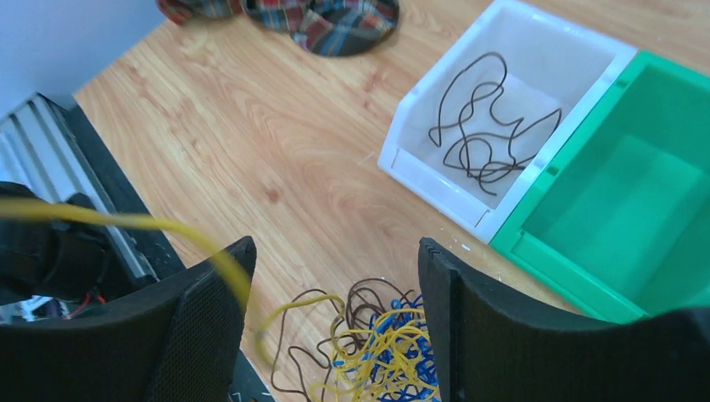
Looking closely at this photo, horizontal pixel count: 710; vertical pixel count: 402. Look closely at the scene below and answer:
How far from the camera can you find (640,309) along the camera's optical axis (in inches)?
9.62

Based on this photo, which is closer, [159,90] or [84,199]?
[84,199]

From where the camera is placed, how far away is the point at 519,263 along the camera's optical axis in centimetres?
28.2

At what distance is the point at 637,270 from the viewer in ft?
0.954

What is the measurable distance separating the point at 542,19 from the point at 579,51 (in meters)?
0.040

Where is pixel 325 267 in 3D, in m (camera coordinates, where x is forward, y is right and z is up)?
(0.344, -0.028, -0.063)

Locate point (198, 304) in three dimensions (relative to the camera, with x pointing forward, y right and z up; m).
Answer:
(0.091, -0.039, -0.026)

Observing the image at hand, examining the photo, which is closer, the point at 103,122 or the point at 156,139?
the point at 156,139

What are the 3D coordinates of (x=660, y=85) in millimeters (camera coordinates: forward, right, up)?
(274, 231, 87)

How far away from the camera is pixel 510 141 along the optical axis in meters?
0.349

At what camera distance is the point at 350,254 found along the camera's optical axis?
1.129 feet

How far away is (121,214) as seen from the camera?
1.373 feet

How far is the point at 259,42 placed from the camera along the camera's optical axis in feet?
1.530

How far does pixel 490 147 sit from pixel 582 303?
0.503 feet

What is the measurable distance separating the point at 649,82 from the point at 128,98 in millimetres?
566

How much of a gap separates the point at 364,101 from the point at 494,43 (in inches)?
5.56

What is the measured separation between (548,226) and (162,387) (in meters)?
0.318

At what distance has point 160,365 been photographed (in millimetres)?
74

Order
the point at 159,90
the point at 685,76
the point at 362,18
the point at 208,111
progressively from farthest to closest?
the point at 159,90 → the point at 208,111 → the point at 362,18 → the point at 685,76

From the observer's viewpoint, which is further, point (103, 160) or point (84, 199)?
point (103, 160)

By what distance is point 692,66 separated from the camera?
0.345 m

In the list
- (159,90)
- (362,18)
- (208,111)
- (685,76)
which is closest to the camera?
(685,76)

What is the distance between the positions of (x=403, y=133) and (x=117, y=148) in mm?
364
